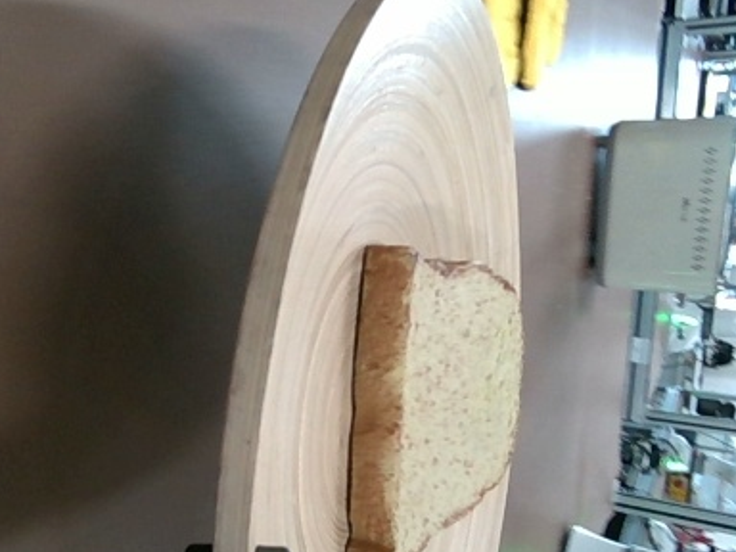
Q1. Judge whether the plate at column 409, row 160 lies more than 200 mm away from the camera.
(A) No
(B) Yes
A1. (B)

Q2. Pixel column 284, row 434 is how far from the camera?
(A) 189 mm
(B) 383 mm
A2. (A)

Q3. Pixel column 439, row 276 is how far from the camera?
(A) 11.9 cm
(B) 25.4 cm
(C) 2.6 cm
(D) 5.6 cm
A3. (B)

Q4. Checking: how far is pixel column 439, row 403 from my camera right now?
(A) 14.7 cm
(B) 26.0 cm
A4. (B)

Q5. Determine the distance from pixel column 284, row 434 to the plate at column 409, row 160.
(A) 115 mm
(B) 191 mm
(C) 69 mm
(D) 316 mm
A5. (A)

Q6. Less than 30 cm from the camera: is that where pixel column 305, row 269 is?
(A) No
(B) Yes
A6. (B)

